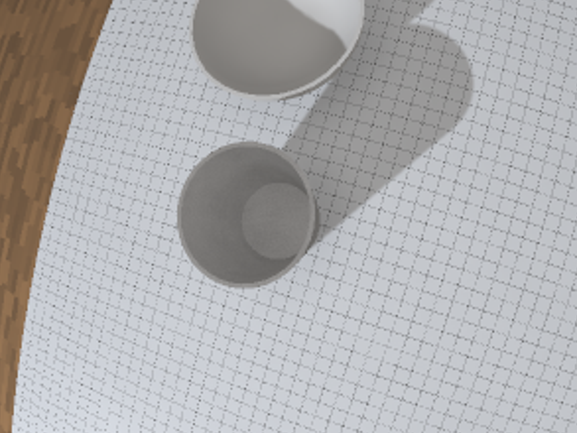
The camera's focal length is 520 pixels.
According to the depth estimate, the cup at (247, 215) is 40.2 cm from the camera.
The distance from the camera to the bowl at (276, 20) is 40.6 cm.
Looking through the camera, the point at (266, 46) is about 40.6 cm away.
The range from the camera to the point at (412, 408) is 36.3 cm.
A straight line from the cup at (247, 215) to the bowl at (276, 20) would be 16.0 cm long.
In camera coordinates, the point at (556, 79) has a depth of 34.9 cm.
